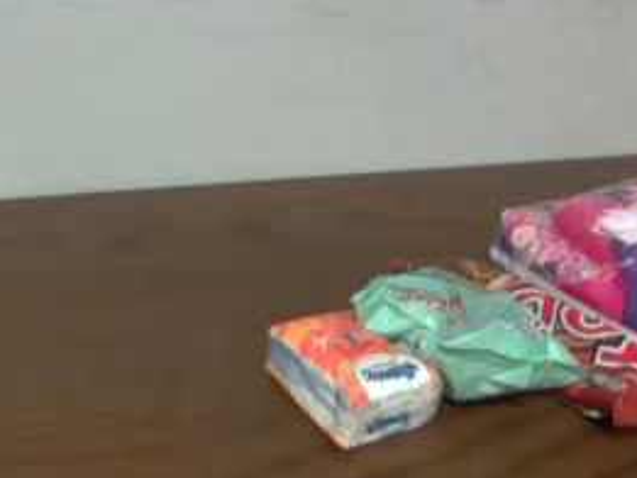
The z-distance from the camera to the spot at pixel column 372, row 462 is 0.351 m.
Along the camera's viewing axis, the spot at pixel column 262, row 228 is 0.554 m out.
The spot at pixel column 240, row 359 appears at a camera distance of 0.413 m.
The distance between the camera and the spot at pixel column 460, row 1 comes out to 0.602 m.
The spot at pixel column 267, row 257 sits 0.514 m from the camera.
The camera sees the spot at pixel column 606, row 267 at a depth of 0.416 m.
